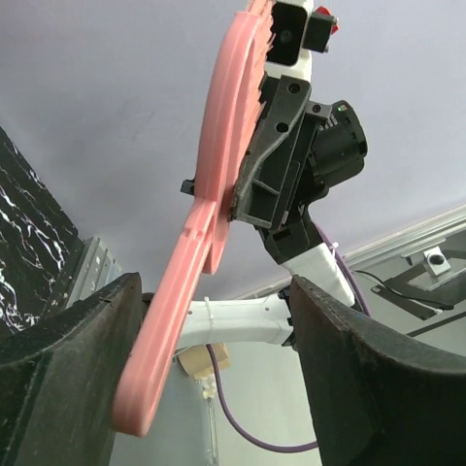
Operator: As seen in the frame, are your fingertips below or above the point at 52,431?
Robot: above
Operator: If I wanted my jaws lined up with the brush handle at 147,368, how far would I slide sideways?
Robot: 1.6 cm left
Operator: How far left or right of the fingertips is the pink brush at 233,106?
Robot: 0.7 cm right
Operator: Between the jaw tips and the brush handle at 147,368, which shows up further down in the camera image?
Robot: the brush handle at 147,368
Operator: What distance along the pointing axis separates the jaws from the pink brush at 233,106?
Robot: 3.5 cm
